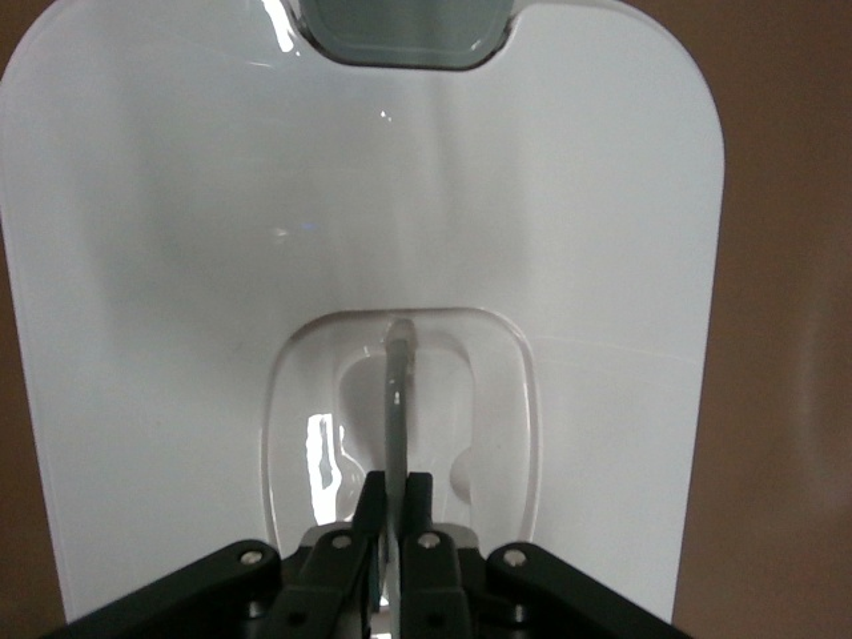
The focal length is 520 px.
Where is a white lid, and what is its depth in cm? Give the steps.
Position in the image: (401, 188)
Edges: (15, 310), (708, 310)
Apparent size = 708 - 15 = 693 px
Actual size: about 22.7 cm
Depth = focal length * actual size / apparent size = 520 * 22.7 / 693 = 17.0 cm
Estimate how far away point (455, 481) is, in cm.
18.6
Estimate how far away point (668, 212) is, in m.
0.18
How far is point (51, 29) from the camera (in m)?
0.13
